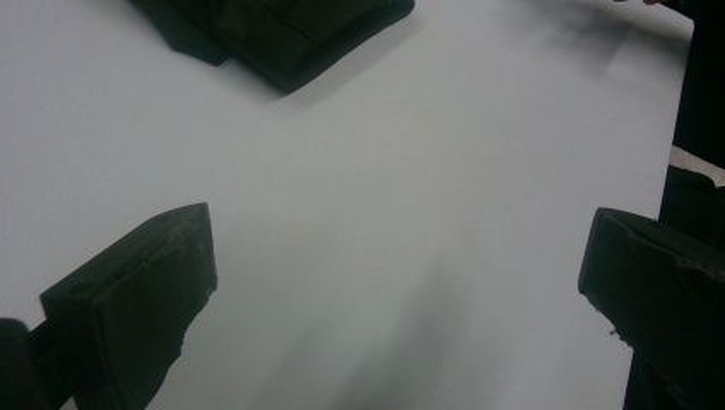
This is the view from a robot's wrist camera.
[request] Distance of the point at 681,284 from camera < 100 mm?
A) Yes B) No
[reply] A) Yes
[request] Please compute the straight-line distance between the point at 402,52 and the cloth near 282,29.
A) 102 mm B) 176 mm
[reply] A) 102 mm
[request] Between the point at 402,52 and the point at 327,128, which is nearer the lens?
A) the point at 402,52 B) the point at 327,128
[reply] B) the point at 327,128
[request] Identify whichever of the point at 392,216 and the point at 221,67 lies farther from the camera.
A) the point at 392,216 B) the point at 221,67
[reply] B) the point at 221,67
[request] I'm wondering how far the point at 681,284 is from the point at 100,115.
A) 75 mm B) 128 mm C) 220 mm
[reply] C) 220 mm
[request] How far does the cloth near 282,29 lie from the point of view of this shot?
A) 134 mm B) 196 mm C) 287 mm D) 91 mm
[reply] B) 196 mm
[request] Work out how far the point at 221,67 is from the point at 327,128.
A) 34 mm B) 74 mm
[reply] B) 74 mm
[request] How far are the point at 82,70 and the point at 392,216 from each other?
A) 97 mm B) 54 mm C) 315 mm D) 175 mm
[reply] D) 175 mm
